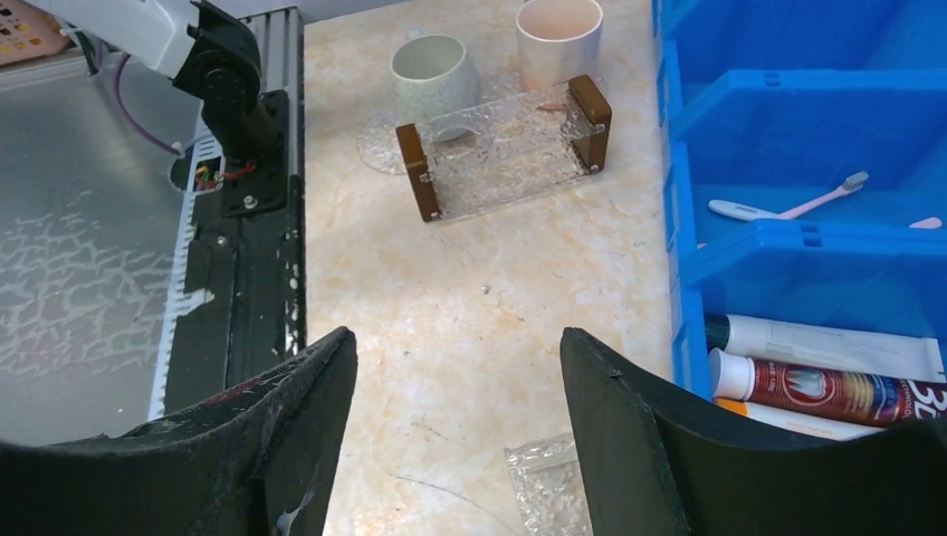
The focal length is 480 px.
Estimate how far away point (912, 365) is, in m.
0.343
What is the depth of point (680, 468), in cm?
6.9
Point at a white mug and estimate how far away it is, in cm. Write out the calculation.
Pixel: (557, 22)
Endpoints: (518, 45), (599, 45)
Span in pixels = 599 - 518 = 81 px
Actual span ~ 8.0 cm
Distance from the camera = focal length * actual span / span in pixels = 480 * 8.0 / 81 = 47.4 cm
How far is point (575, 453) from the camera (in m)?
0.351
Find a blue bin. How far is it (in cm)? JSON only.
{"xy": [803, 80], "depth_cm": 36.9}
